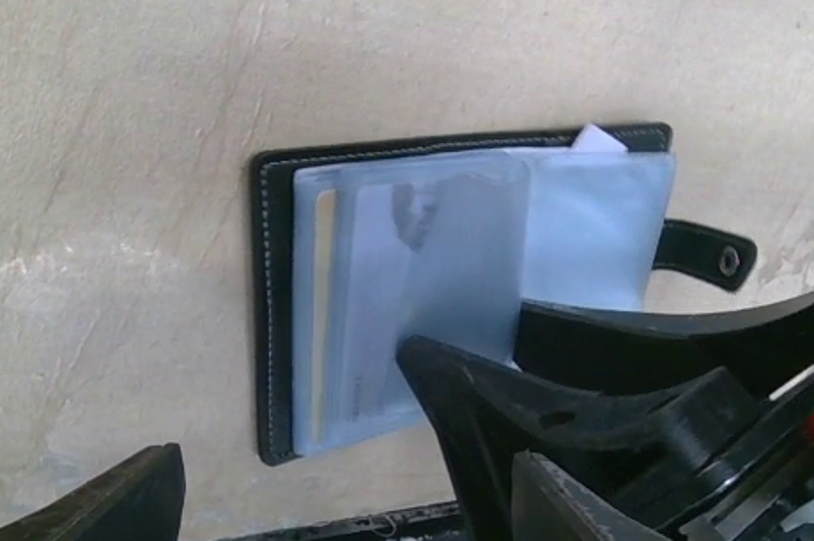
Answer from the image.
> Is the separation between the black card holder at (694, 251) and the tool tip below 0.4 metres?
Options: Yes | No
Yes
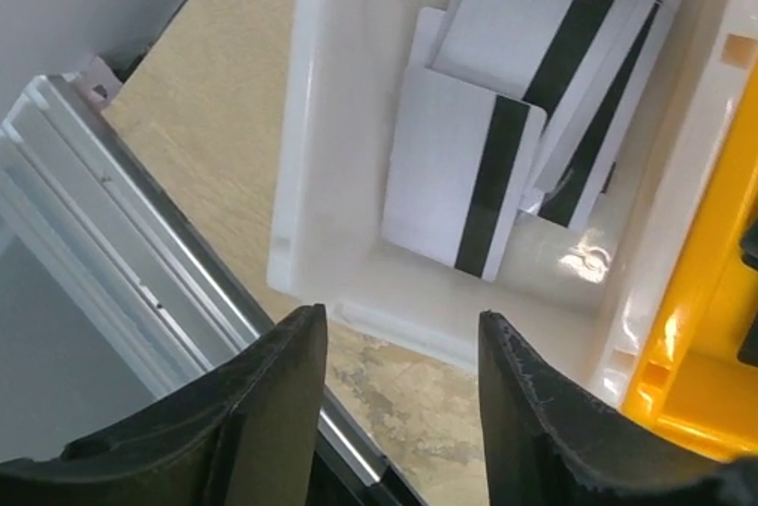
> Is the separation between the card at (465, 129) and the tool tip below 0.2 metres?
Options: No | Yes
Yes
